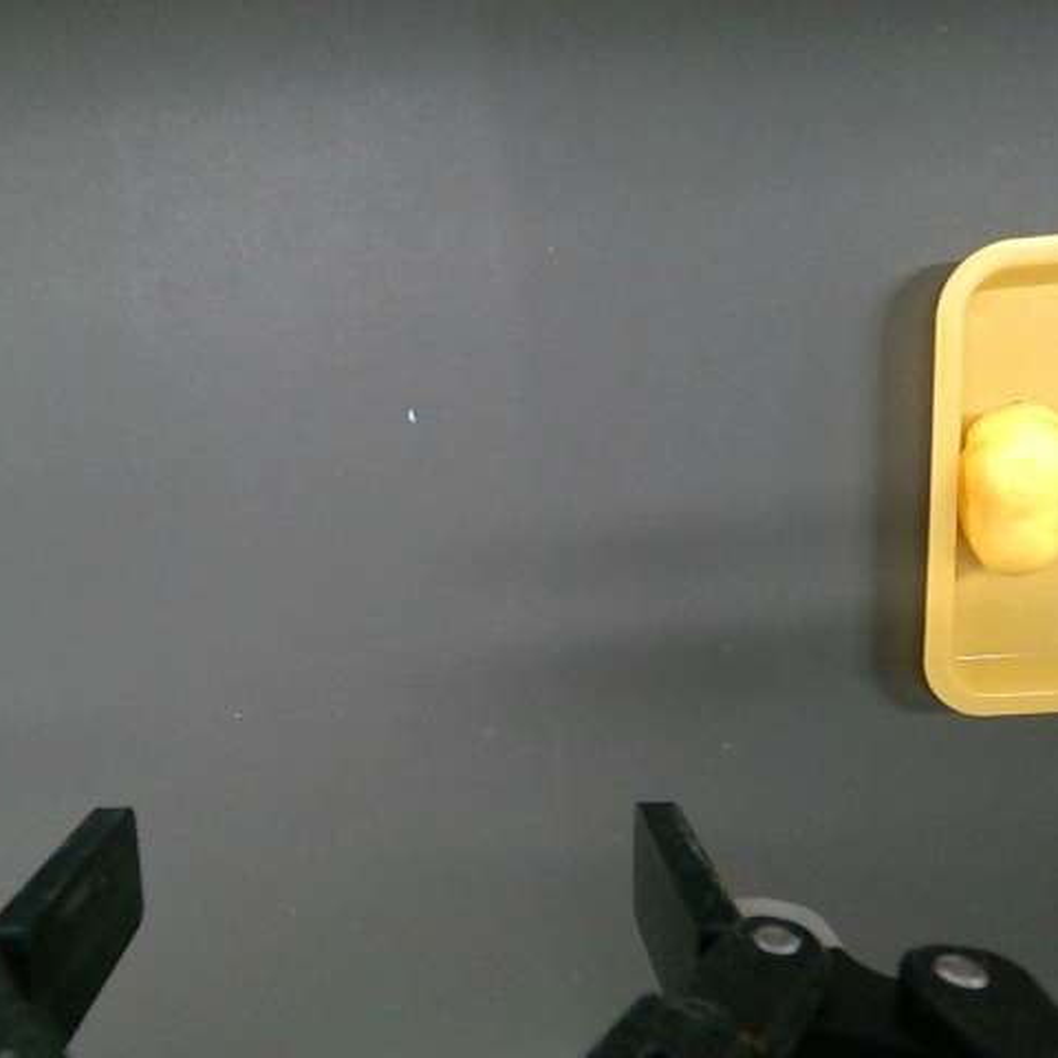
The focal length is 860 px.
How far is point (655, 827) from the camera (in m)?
0.139
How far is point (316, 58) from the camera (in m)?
0.462
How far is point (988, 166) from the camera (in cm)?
45.4
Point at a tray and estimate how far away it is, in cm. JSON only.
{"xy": [1037, 314], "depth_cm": 46.5}
